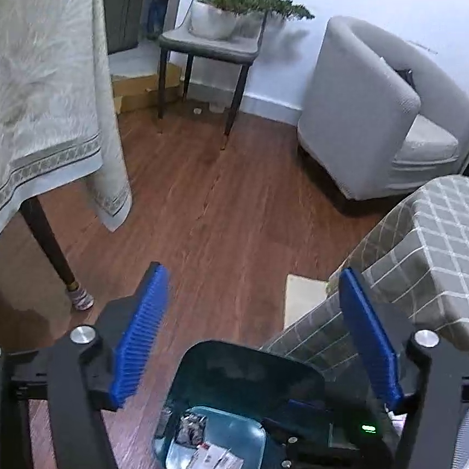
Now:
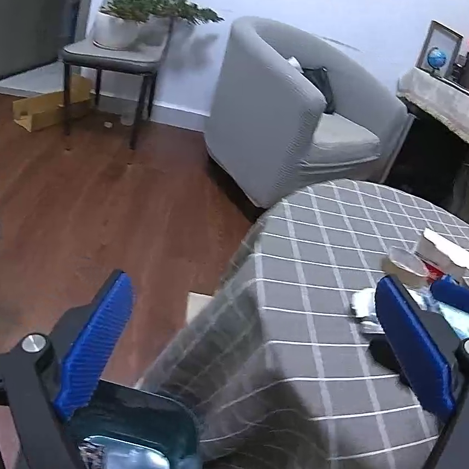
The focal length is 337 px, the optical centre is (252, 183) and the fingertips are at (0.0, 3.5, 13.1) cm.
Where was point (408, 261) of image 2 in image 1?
out of view
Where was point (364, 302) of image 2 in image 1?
out of view
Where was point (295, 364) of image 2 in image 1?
[461, 310]
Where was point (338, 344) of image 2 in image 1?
out of view
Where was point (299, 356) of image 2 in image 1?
[461, 305]
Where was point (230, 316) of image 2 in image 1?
[393, 278]
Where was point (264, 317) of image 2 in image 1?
[434, 275]
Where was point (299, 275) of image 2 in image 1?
[448, 247]
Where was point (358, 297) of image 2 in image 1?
out of view
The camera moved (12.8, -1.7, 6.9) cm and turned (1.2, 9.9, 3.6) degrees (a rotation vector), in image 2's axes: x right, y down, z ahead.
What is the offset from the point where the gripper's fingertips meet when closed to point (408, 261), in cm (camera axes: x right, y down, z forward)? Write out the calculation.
Same point in image 1: out of view, so can't triangulate
Estimated depth: about 33.0 cm
Right of the camera: about 16.9 cm
Down from the camera: about 8.4 cm
Offset = (right, down, depth) - fingertips = (16.9, 8.4, 33.0) - (0.0, 3.5, 13.1) = (16.9, 4.9, 19.9) cm
If I closed now, would that point be between the fingertips? no
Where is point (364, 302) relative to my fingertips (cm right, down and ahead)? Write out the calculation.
Same point in image 1: out of view, so can't triangulate
Estimated depth: about 27.0 cm
Right of the camera: about 9.8 cm
Down from the camera: about 10.3 cm
Offset = (right, down, depth) - fingertips = (9.8, 10.3, 27.0) - (0.0, 3.5, 13.1) = (9.8, 6.8, 13.9) cm
If I closed now, would that point be between the fingertips? no
